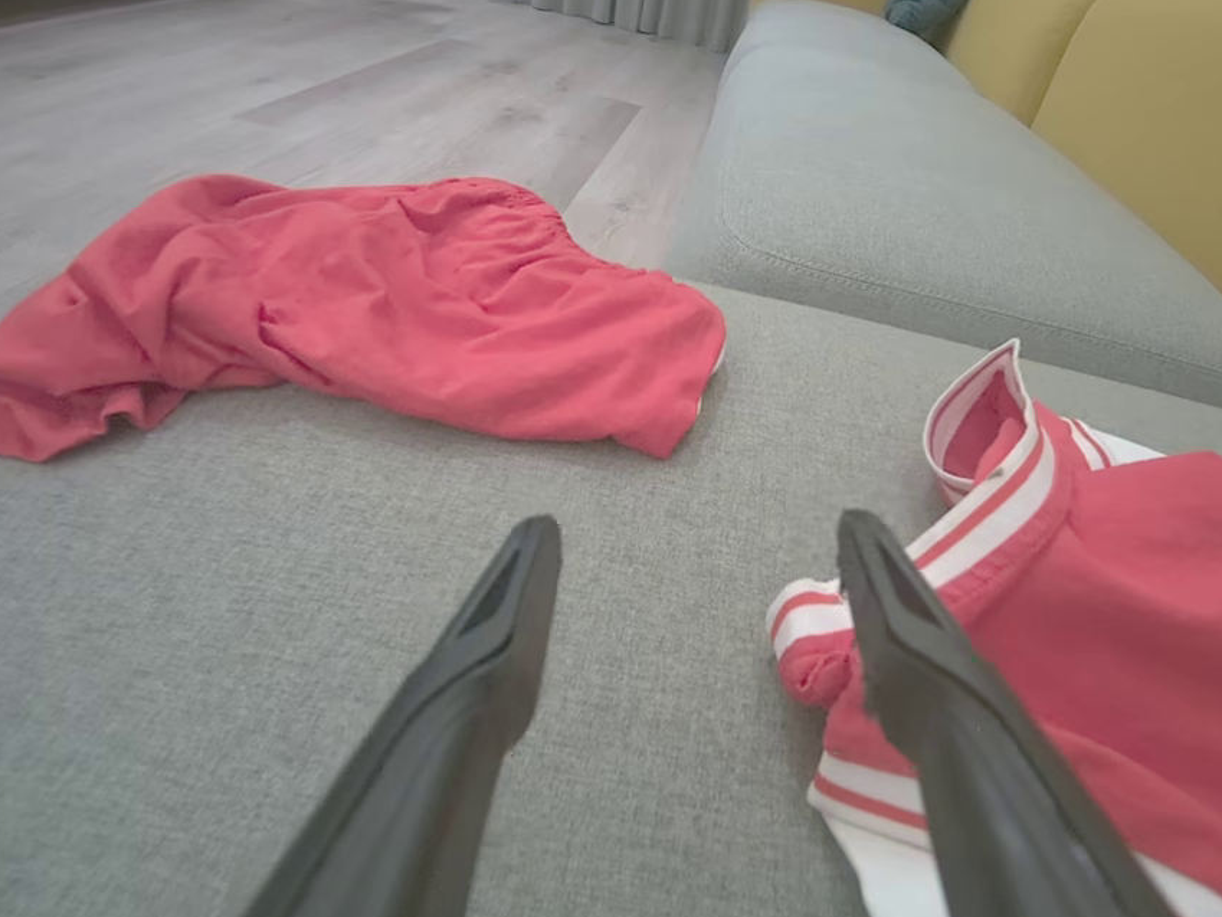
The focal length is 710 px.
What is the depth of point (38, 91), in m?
1.355
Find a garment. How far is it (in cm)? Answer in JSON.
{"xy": [410, 297], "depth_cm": 27.1}
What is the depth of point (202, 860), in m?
0.138
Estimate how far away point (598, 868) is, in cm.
15.0
